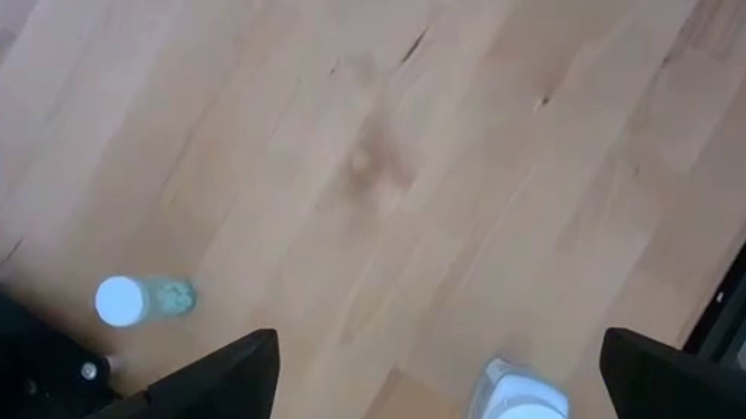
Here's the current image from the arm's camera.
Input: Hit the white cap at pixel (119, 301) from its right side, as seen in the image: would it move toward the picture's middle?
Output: No.
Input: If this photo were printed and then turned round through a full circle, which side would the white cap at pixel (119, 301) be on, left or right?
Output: Left.
